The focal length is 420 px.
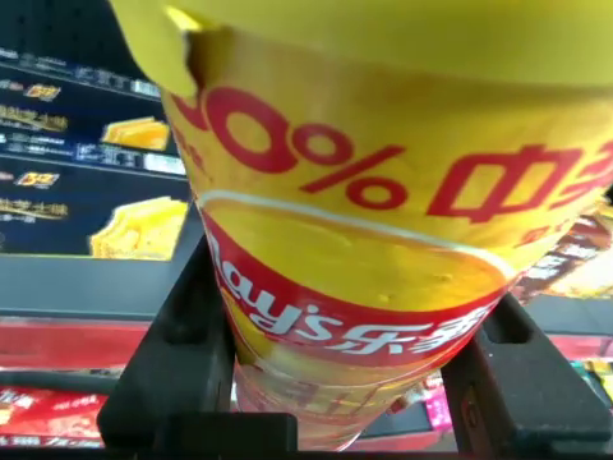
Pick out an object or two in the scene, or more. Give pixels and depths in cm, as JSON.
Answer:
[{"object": "red lip", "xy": [23, 343], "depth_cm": 31.0}]

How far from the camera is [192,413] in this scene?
0.068 m

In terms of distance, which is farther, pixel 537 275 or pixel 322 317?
pixel 537 275

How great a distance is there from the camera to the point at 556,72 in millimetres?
37

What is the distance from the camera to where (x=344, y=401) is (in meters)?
0.091

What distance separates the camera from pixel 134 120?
401 millimetres

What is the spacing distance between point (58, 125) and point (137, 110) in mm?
70

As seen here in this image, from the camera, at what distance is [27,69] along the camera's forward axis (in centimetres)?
34.1

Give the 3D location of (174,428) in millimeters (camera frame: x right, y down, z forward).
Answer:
(-21, 31, 66)

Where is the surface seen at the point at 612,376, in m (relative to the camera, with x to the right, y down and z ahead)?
(0.846, 0.405, 1.168)

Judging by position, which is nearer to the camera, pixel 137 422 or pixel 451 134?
pixel 451 134

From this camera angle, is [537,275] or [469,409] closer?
[469,409]

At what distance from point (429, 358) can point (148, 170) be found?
0.970ft

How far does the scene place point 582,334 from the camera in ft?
2.053

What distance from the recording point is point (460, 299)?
0.063 metres

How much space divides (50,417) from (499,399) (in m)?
0.611

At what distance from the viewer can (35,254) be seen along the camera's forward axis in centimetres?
34.1
